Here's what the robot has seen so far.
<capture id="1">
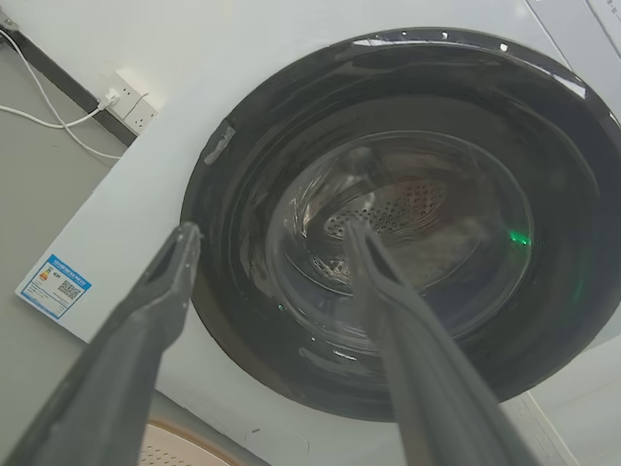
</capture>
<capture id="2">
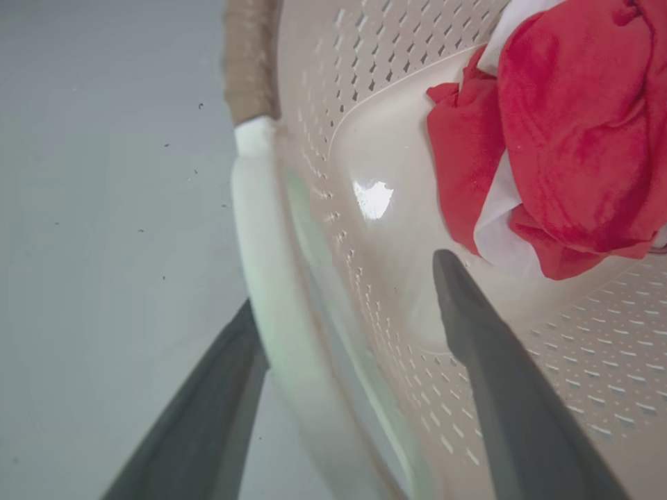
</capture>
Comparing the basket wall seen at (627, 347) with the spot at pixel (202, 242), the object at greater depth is the spot at pixel (202, 242).
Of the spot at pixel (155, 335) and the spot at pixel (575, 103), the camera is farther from the spot at pixel (155, 335).
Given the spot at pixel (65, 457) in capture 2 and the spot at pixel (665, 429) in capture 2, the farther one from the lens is the spot at pixel (65, 457) in capture 2.
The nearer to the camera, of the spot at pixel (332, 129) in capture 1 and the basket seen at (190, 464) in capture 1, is the spot at pixel (332, 129) in capture 1.
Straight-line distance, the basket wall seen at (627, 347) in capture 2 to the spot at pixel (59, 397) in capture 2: 0.391 meters.
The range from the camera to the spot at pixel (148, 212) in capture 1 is 0.451 meters.
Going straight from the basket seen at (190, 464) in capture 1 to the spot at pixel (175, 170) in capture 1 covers 0.403 meters.
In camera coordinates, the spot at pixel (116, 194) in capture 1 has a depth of 0.439 meters.
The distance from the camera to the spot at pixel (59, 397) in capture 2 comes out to 0.269 meters.
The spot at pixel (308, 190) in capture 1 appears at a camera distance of 0.447 meters.
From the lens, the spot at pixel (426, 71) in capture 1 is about 0.340 meters away.
